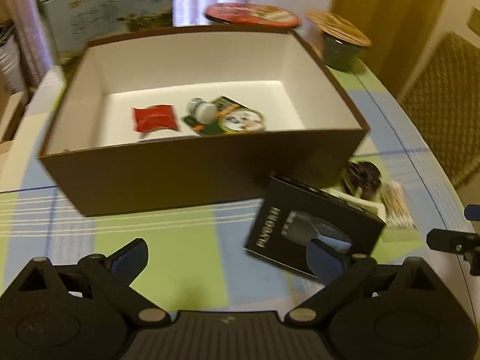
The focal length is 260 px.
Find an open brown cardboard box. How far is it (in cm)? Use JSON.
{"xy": [198, 174], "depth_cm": 25.7}
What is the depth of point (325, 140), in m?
0.247
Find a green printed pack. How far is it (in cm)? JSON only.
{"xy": [238, 120], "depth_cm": 37.2}
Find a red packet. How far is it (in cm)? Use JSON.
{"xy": [155, 117], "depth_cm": 35.9}
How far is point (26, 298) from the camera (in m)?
0.053
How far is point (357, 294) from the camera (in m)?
0.070
